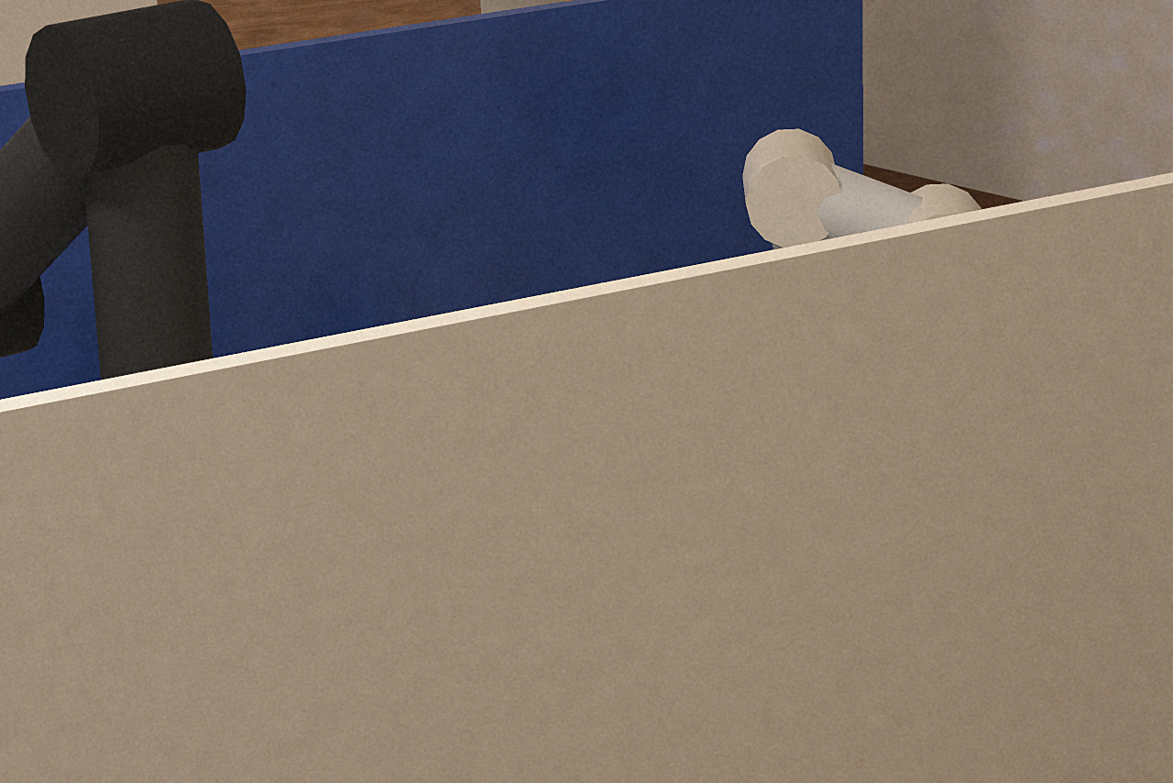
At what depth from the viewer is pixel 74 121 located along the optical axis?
209.5 centimetres

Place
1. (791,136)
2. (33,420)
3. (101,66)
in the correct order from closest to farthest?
(33,420) → (101,66) → (791,136)

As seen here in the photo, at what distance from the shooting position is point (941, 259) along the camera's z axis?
2.023 m

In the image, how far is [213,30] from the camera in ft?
6.958

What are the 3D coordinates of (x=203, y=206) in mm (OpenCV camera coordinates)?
(-351, -170, 2913)

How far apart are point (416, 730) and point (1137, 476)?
1.788ft

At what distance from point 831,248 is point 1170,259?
10.60 inches

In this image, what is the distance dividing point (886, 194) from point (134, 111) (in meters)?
0.879

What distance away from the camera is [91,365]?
2905 millimetres

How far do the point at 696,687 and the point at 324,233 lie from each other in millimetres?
1057

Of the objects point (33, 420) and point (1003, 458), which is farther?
point (1003, 458)

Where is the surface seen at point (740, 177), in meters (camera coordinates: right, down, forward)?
(0.155, -0.215, 3.179)

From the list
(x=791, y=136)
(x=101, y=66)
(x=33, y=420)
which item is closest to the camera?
(x=33, y=420)

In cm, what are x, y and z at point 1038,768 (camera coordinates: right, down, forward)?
(31.2, 26.0, 218.6)

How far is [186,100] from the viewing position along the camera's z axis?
2.102 metres

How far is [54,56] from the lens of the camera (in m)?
2.096

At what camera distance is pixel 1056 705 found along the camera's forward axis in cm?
217.7

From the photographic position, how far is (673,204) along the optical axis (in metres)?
3.151

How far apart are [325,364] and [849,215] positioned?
1.008 meters

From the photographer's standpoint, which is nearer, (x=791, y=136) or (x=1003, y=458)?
(x=1003, y=458)

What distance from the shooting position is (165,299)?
2.149 meters

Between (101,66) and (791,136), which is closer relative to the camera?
(101,66)

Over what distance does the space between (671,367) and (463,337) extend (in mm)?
147
